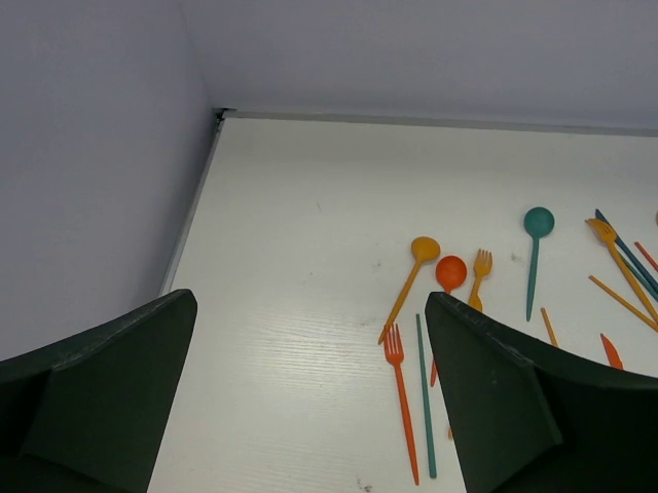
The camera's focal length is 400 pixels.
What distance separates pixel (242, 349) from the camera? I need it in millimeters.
The depth is 509 mm.
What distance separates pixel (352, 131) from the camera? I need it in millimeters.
The depth is 695 mm.
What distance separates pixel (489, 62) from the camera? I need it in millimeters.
The depth is 618 mm.
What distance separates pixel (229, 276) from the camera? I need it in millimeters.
The depth is 563 mm.
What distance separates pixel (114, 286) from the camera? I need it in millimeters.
The depth is 494 mm.
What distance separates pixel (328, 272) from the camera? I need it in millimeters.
The depth is 559 mm.
